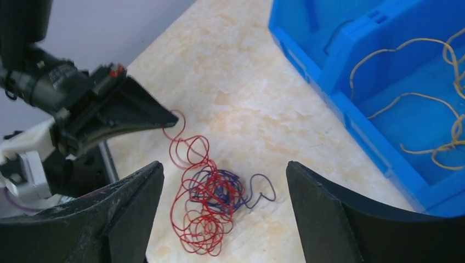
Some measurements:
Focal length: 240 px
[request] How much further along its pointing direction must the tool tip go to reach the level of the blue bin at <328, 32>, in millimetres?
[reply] About 282 mm.
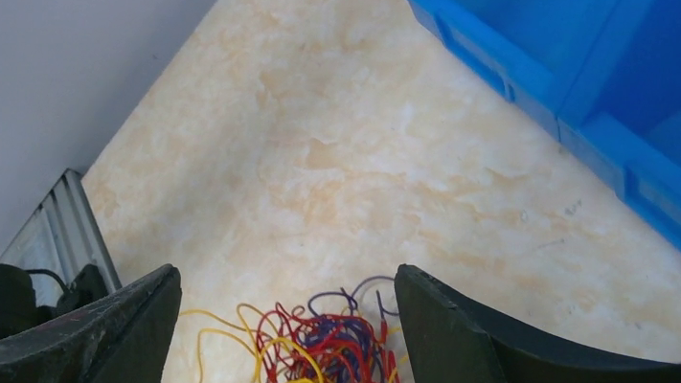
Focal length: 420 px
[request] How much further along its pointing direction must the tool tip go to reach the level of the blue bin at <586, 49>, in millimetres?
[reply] About 88 mm.
